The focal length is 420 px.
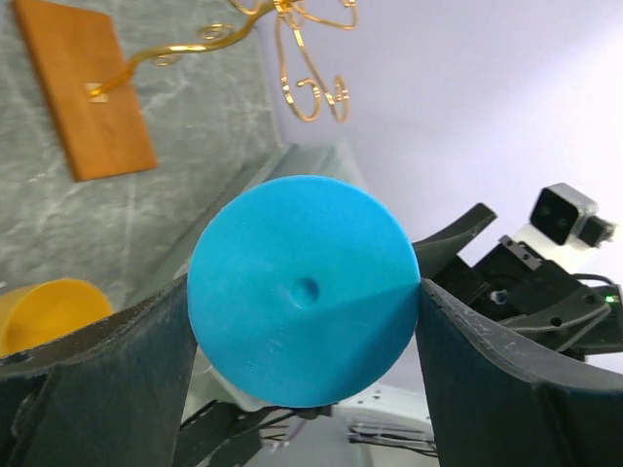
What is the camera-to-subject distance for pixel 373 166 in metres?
0.902

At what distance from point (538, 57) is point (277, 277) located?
0.793 meters

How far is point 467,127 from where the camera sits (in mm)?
800

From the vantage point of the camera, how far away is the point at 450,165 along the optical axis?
2.714ft

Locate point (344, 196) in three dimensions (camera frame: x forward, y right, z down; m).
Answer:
(0.130, 0.010, -0.012)

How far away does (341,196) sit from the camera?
0.428ft

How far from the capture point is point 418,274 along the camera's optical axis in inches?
5.25

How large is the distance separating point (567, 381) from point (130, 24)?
733 mm

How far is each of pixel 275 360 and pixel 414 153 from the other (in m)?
0.784

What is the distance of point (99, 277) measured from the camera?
21.00 inches

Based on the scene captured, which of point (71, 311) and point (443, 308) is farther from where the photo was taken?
point (71, 311)

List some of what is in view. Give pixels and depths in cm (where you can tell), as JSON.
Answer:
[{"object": "gold rack", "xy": [300, 58], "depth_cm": 94.1}, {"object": "blue glass", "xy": [303, 290]}]

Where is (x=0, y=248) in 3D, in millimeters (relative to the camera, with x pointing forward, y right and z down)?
(445, -324, 16)

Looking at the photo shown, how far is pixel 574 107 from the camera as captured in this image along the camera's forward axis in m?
0.712

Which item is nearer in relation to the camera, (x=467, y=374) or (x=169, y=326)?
(x=467, y=374)

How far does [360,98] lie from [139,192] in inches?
19.84

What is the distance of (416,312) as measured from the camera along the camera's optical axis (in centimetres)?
13.4
